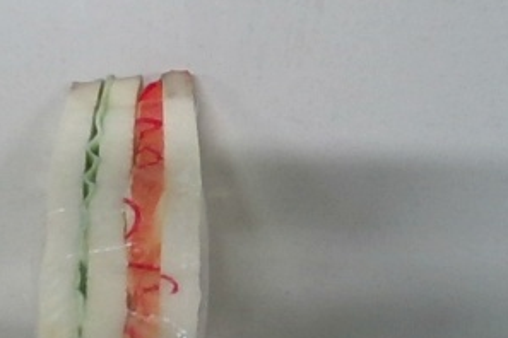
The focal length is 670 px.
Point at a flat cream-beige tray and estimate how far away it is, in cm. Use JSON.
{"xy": [464, 128], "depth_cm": 25.4}
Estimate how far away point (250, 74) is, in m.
0.250
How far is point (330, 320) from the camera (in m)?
0.274
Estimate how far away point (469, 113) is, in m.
0.253
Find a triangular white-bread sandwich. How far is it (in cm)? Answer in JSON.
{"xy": [124, 299], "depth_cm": 19.7}
